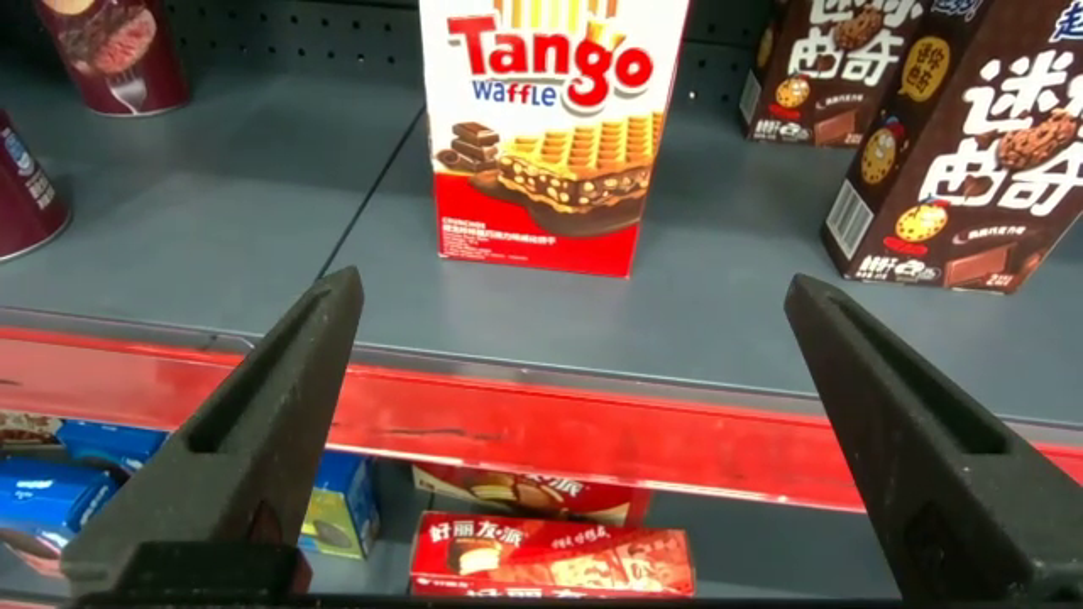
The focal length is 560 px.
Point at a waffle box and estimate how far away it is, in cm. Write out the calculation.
Pixel: (550, 126)
Endpoints: (430, 138), (660, 138)
Span in pixels = 660 − 430 = 230 px
Real span ≈ 9.6 cm
Distance from the camera = focal length × real span ÷ span in pixels = 560 × 9.6 ÷ 230 = 23.4 cm
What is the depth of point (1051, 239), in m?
0.26
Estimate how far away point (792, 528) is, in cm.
61.8
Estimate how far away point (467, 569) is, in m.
0.47
